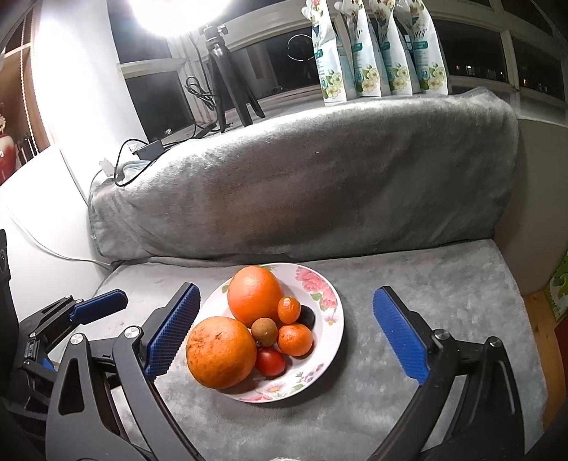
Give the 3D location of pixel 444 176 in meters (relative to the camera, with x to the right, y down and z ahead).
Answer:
(0.186, -0.061, 0.202)

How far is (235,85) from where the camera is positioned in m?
0.294

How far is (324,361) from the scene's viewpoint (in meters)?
0.174

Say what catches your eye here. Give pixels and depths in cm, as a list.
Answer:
- grey blanket-covered cushion [302,170]: 24.2 cm
- mandarin [295,340]: 19.4 cm
- red tomato [270,362]: 18.9 cm
- kumquat [289,310]: 21.4 cm
- floral plate [327,304]: 23.0 cm
- dark fruit [307,316]: 23.0 cm

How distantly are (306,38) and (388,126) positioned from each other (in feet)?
2.939

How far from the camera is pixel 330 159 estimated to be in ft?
0.745

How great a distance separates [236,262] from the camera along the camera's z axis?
366mm

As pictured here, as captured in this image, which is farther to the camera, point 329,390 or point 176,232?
point 176,232

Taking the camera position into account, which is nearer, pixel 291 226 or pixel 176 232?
pixel 291 226

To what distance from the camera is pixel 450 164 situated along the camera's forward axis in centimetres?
19.1

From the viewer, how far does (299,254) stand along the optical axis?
32.4 cm

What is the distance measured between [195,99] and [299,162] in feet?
3.144

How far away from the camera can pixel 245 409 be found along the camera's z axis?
0.562ft

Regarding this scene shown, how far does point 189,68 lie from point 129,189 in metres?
0.865

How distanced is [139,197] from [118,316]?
0.248 m

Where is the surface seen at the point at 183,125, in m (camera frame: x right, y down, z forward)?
(-0.507, -0.526, 0.942)

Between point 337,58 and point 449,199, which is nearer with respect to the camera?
point 449,199

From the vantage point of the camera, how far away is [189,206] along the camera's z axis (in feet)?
0.978
